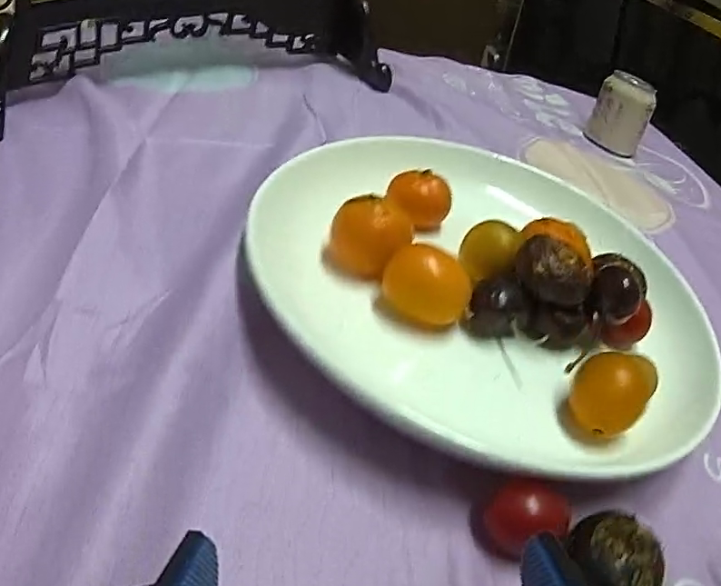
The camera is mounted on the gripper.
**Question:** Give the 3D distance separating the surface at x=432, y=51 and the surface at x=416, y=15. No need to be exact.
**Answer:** 9cm

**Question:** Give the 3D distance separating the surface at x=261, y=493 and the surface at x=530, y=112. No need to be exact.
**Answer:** 57cm

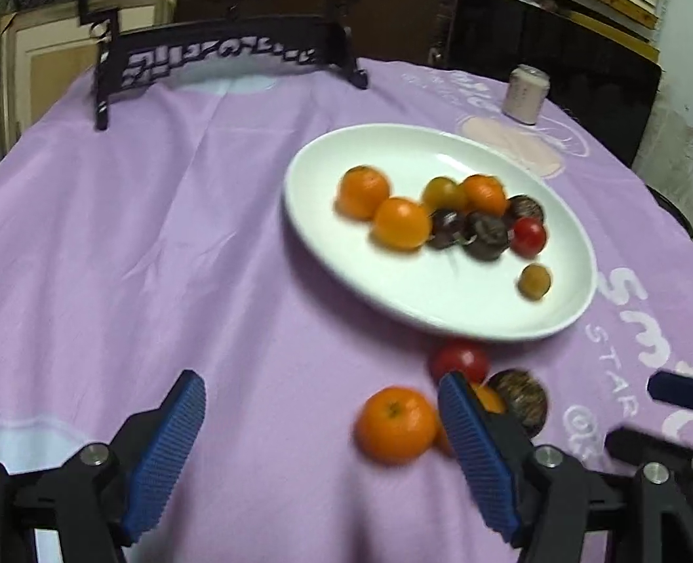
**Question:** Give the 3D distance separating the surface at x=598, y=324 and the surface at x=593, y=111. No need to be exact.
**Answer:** 139cm

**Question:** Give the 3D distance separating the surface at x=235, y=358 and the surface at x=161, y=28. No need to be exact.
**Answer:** 44cm

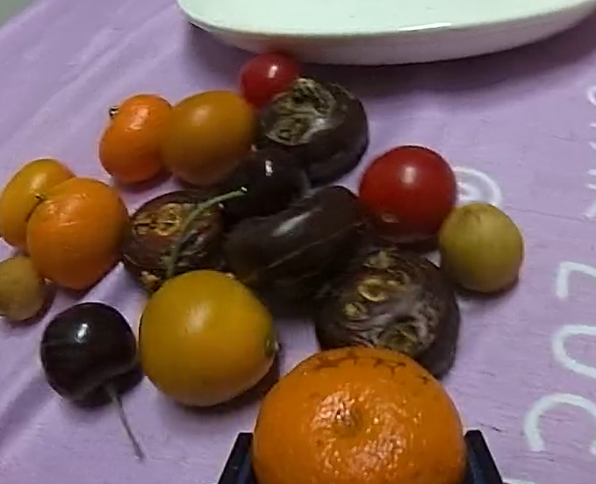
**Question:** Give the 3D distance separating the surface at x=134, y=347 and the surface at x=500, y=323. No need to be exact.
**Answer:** 11cm

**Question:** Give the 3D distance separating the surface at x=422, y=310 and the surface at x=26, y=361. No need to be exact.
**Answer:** 14cm

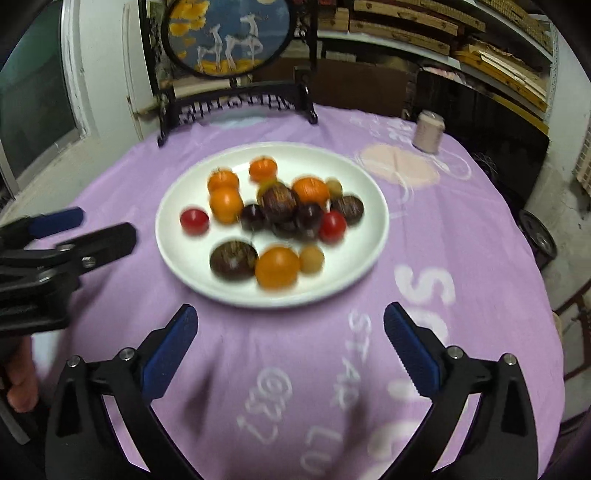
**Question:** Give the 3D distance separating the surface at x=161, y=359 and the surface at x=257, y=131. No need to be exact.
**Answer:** 48cm

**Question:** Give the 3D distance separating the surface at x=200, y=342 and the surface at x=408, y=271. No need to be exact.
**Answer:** 21cm

